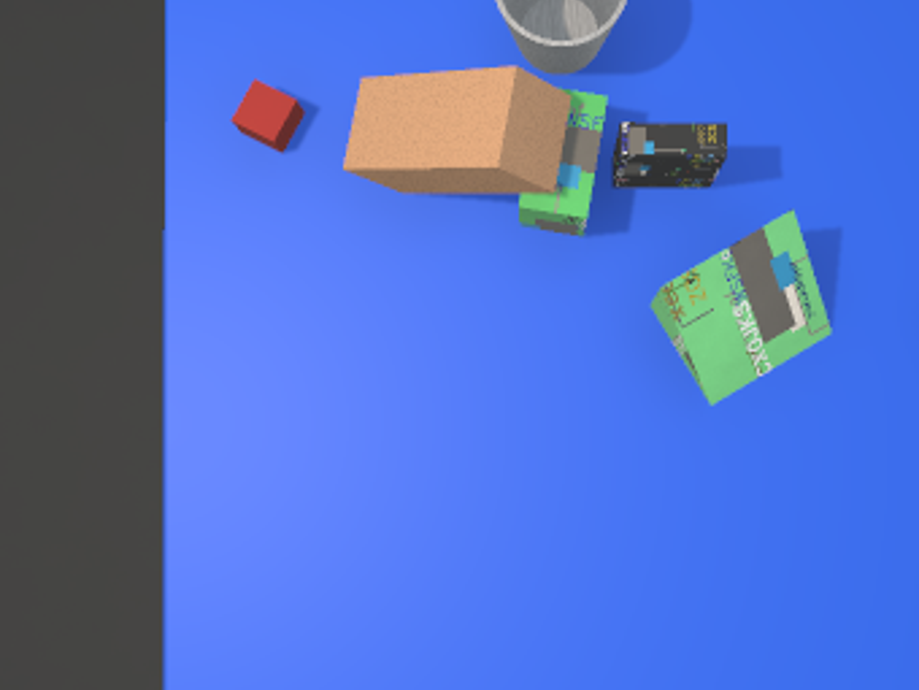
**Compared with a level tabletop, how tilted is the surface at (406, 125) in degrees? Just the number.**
38

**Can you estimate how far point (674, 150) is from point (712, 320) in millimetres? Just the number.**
94

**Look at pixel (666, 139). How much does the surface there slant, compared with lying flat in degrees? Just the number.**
0

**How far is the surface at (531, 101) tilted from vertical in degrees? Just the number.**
38

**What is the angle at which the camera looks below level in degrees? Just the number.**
83

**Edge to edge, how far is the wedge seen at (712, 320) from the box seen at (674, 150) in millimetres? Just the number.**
40

